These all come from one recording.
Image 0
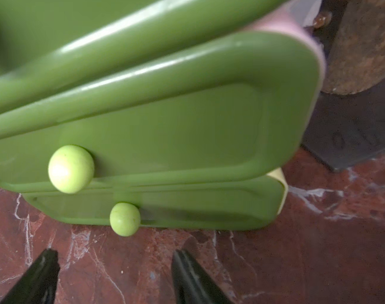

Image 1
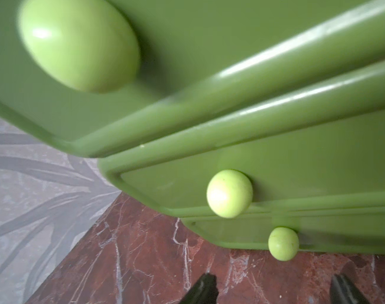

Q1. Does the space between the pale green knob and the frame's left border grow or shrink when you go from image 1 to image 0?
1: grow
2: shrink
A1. 2

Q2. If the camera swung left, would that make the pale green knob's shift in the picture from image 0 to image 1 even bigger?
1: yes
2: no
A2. 1

